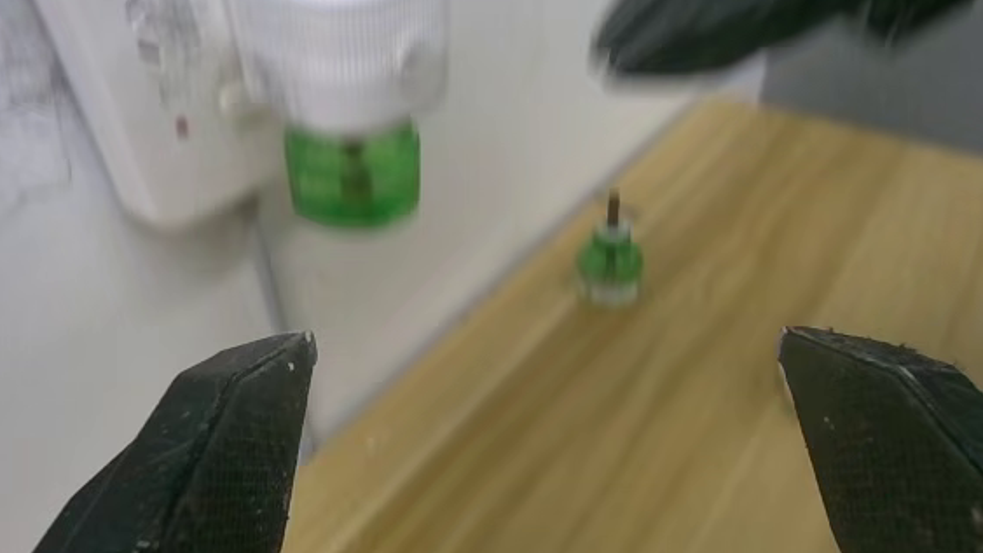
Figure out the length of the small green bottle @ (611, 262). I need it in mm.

roughly 73 millimetres

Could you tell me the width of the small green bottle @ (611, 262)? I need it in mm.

roughly 37 millimetres

